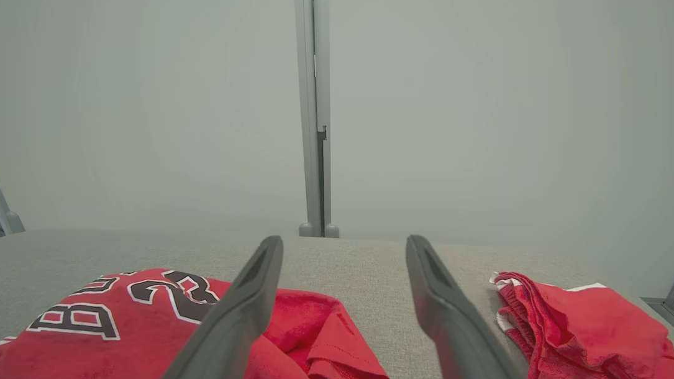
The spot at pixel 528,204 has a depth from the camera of 75.4 centimeters.
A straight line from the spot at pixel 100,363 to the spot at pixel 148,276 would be 7.2 centimeters long.
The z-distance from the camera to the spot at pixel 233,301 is 7.5 centimeters.
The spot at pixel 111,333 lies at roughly 22.4 centimeters from the camera.
